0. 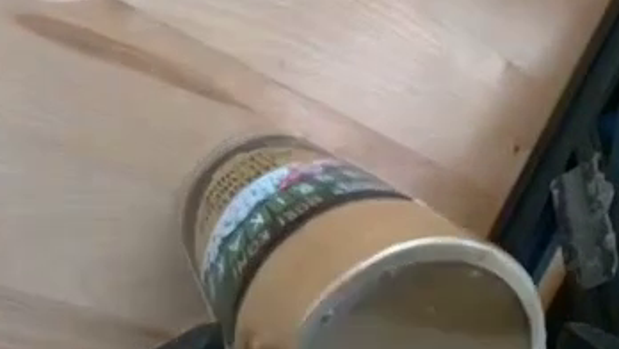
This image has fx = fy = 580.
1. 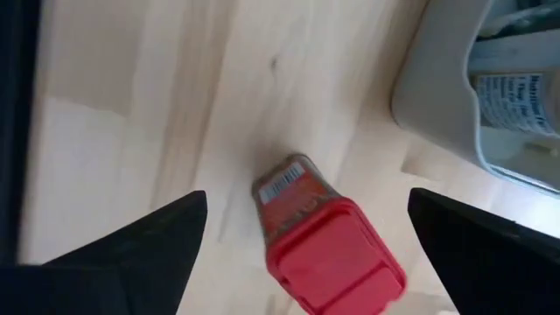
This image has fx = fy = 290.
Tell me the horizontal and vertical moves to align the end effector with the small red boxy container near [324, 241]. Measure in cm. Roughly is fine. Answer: 1 cm to the right and 2 cm down
